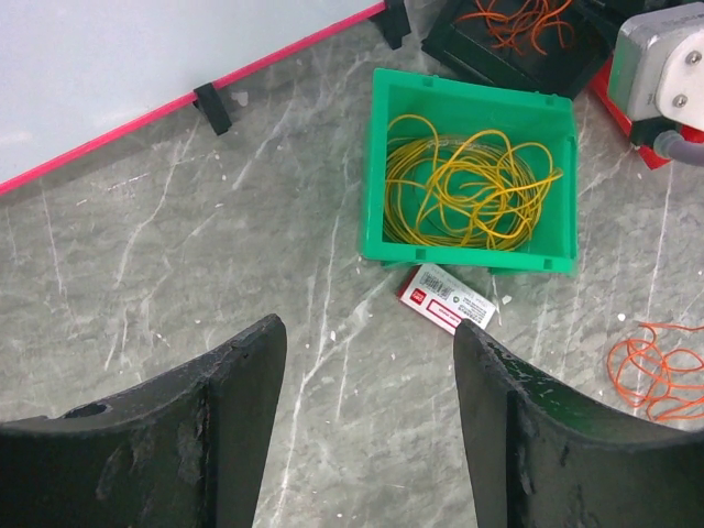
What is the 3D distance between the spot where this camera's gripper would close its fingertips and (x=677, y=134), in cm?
18.4

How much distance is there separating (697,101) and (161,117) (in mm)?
330

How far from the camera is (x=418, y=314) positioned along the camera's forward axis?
14.53 inches

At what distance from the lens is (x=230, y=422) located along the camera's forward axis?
9.9 centimetres

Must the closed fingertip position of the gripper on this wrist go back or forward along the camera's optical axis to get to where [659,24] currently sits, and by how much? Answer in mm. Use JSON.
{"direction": "forward", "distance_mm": 51}

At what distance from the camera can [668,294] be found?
0.41m

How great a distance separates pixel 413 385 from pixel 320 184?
0.557ft

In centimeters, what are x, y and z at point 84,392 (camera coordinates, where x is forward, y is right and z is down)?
(32.7, -17.7, 8.5)

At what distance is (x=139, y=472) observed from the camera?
0.06m

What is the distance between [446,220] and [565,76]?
0.491 ft

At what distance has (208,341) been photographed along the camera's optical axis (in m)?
0.34

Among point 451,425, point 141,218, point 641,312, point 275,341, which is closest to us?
point 275,341

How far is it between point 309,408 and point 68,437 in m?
0.31

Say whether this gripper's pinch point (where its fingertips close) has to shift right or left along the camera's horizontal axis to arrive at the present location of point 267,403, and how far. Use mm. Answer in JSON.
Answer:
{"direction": "left", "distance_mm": 28}

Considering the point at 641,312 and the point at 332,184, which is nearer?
the point at 332,184

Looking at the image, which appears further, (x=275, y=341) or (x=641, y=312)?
(x=641, y=312)

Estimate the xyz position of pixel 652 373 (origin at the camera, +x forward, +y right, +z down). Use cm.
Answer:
(39.9, 26.7, 9.7)

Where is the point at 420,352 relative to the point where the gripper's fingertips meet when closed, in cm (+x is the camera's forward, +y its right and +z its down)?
(21.8, 4.8, 5.1)

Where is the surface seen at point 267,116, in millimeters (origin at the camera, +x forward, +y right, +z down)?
(363, -63, -111)

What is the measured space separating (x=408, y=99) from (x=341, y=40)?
104mm

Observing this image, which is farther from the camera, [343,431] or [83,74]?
[343,431]

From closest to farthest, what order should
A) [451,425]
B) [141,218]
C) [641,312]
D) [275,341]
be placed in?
1. [275,341]
2. [141,218]
3. [451,425]
4. [641,312]

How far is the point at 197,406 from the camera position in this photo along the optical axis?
0.272ft

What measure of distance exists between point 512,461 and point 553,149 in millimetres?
336

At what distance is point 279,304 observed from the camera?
1.157 feet

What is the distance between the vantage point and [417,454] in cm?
35.9

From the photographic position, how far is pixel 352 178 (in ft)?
1.21
